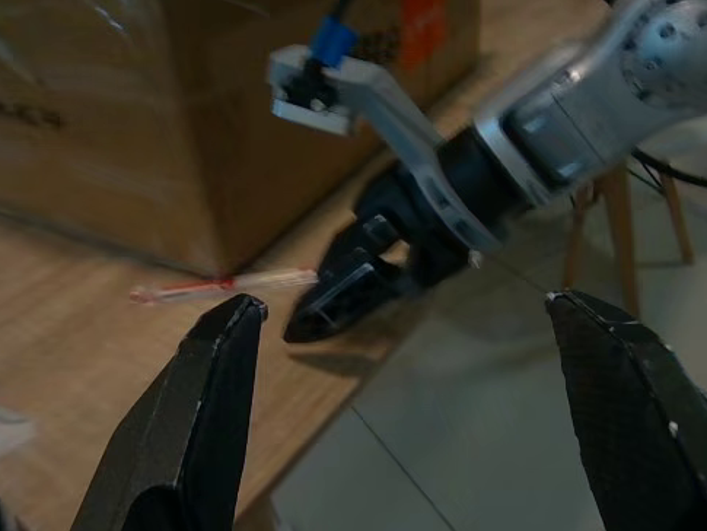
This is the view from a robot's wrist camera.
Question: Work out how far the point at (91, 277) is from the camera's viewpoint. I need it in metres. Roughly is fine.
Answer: about 0.37 metres

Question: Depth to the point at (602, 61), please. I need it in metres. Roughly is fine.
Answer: about 0.24 metres

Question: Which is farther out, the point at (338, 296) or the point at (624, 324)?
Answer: the point at (338, 296)

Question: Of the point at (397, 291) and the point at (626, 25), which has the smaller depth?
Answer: the point at (626, 25)

